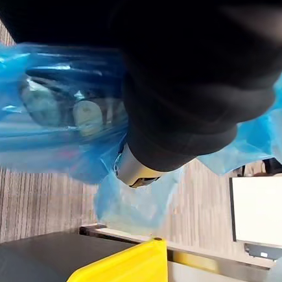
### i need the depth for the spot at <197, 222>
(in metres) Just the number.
1.609

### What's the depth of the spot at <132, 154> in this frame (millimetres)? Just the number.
99

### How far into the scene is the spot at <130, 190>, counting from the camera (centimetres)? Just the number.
18.4

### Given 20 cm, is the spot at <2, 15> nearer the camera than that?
Yes.

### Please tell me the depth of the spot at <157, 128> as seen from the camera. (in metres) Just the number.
0.068

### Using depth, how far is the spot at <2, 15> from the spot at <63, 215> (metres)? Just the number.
0.755

